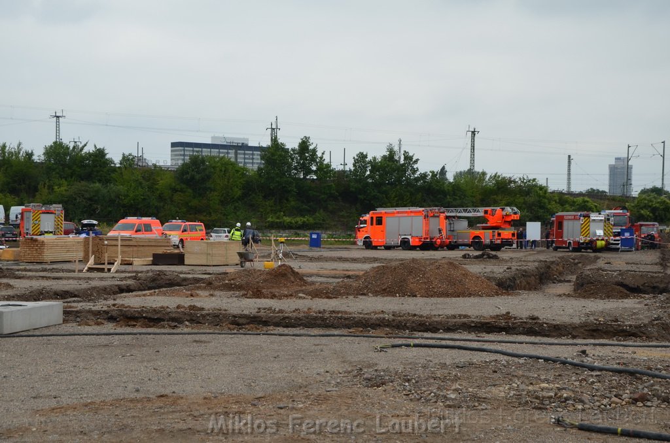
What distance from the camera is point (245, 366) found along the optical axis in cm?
920

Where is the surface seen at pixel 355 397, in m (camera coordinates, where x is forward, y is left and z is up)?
(7.45, -0.22, -1.88)

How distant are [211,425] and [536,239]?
170ft

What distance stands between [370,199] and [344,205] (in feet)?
9.90

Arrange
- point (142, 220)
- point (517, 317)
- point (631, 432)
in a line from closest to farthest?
point (631, 432) < point (517, 317) < point (142, 220)

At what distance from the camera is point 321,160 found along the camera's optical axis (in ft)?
259

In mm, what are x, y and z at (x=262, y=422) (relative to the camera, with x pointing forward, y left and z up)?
(6504, 671, -1868)

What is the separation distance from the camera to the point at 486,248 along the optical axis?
171 feet

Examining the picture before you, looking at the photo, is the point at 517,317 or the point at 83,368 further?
the point at 517,317

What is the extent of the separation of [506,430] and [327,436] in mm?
1629

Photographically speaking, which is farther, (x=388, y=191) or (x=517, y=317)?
(x=388, y=191)

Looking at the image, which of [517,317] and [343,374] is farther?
[517,317]

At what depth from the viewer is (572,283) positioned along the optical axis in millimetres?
26109

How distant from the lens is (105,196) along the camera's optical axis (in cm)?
6744

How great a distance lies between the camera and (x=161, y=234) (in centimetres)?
3706

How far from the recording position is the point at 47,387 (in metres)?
7.99

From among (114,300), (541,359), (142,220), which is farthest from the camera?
(142,220)

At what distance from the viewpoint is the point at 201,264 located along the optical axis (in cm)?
3014

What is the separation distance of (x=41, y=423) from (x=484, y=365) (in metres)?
5.22

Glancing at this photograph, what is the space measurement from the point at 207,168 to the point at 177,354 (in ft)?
209

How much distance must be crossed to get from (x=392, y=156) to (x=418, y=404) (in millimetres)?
72438

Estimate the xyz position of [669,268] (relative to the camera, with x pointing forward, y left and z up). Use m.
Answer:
(31.00, -14.81, -2.10)

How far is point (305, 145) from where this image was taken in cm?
7856
